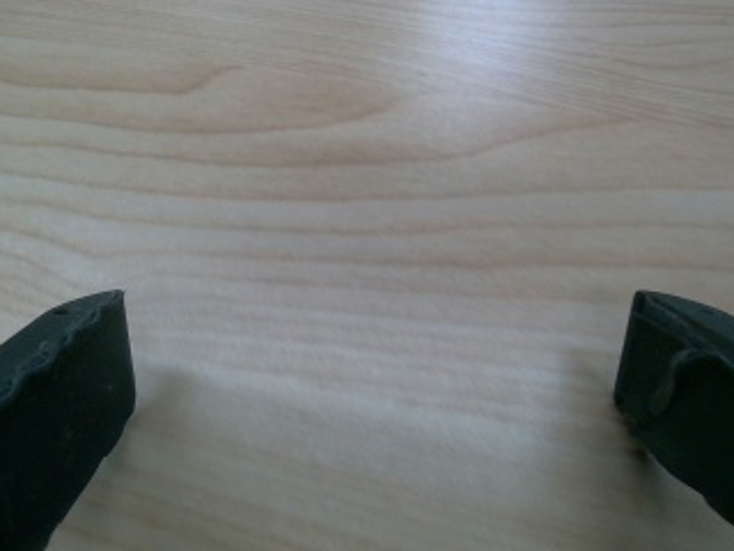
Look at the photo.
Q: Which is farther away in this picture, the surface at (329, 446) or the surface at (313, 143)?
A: The surface at (313, 143).
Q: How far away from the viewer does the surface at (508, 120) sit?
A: 13.4 cm.
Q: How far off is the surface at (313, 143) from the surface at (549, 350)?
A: 7.5 cm.
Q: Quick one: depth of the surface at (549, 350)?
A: 10.6 cm.
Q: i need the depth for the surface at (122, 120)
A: 13.0 cm.
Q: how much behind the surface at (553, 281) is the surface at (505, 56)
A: 3.2 cm.
